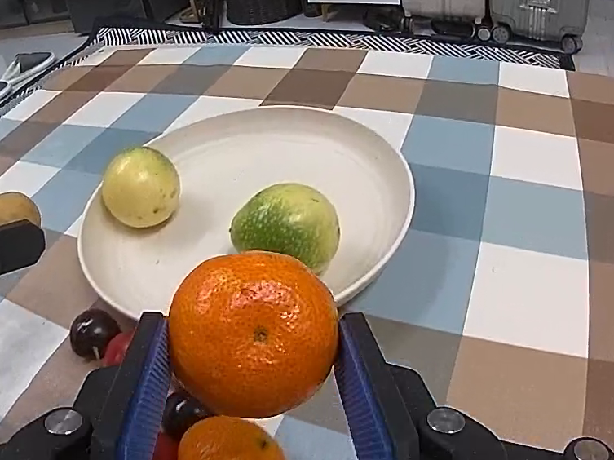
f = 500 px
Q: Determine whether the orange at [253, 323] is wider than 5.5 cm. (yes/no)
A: No
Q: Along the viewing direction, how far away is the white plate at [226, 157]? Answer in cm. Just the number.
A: 35.4
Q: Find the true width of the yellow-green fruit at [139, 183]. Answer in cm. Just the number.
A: 4.8
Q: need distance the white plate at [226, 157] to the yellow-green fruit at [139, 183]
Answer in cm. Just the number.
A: 8.5
